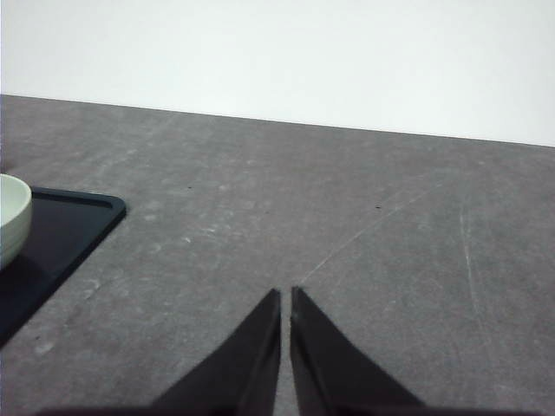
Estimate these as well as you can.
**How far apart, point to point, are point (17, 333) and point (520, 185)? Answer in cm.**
59.3 cm

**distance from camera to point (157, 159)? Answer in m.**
0.537 m

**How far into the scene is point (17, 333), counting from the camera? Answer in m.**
0.270 m

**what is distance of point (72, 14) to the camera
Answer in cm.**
66.6 cm

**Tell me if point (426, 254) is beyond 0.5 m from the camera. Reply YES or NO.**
NO

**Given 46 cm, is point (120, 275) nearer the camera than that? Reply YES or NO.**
YES

